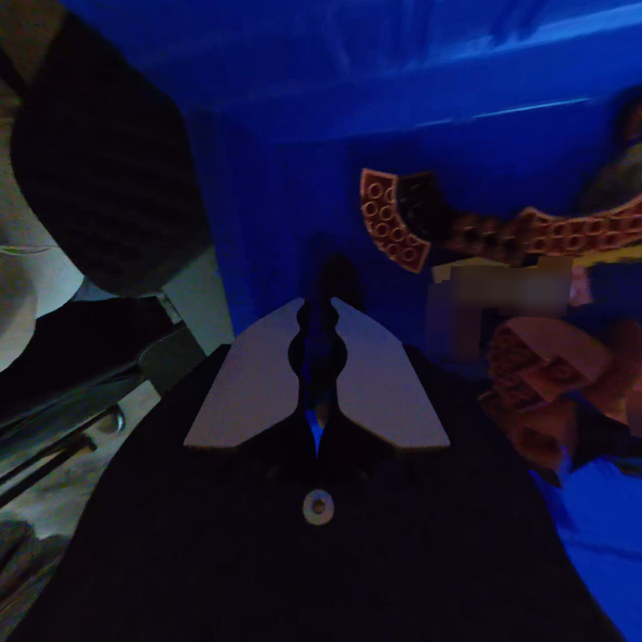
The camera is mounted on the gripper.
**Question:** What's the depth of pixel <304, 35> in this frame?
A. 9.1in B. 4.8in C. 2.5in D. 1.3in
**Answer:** C. 2.5in

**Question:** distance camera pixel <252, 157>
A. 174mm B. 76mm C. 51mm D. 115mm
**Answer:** D. 115mm

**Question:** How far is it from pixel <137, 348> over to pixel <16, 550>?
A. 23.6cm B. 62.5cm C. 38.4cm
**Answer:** A. 23.6cm

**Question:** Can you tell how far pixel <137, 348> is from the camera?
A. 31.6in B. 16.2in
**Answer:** B. 16.2in

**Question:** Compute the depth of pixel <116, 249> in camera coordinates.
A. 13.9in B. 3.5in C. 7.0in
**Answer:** C. 7.0in

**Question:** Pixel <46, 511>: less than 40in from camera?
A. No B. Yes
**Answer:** A. No

